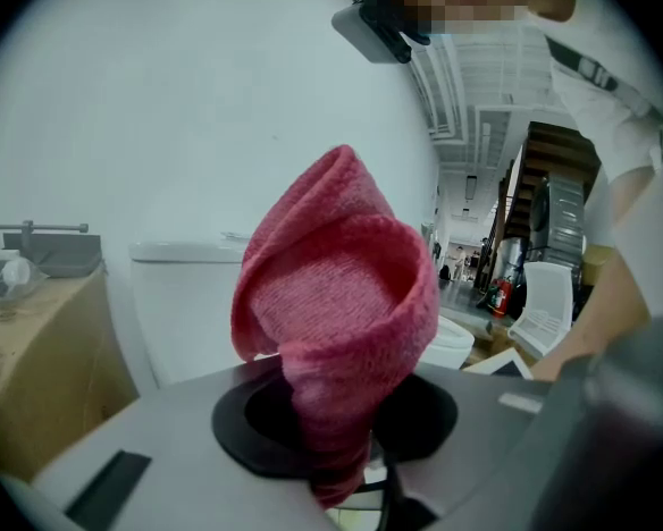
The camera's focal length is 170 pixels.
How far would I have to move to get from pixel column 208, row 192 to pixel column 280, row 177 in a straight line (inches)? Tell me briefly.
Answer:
About 9.3 inches.
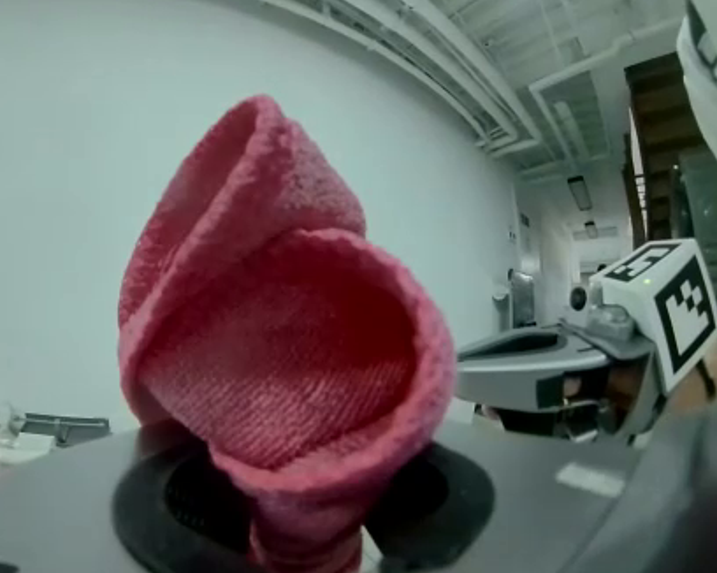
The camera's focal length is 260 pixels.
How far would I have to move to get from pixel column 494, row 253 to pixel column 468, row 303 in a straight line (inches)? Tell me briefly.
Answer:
About 26.5 inches.
